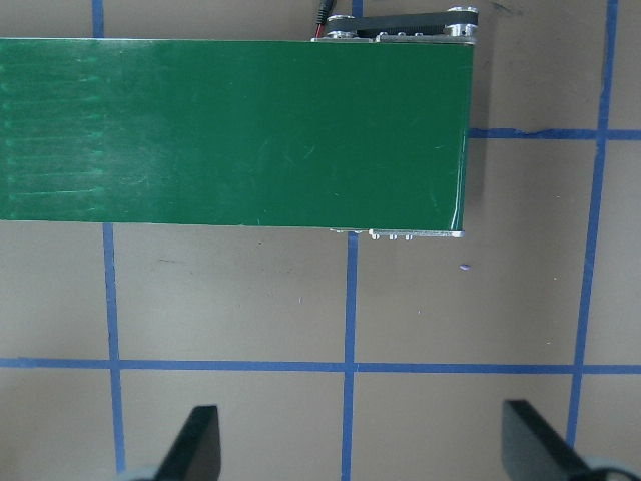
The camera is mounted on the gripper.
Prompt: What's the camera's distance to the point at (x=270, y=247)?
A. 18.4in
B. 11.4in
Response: A

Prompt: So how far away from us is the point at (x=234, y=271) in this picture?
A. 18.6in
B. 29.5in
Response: A

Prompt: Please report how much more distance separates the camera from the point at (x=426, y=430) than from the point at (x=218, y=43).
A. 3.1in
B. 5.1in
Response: B

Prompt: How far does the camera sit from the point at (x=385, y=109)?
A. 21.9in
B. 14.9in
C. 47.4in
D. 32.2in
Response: B

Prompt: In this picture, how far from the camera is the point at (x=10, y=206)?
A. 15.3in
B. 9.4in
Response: A

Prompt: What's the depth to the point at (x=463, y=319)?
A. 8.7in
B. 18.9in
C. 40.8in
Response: B

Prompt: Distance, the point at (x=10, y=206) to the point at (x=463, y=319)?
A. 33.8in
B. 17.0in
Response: B

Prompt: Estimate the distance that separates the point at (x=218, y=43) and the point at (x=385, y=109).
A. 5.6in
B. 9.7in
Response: A

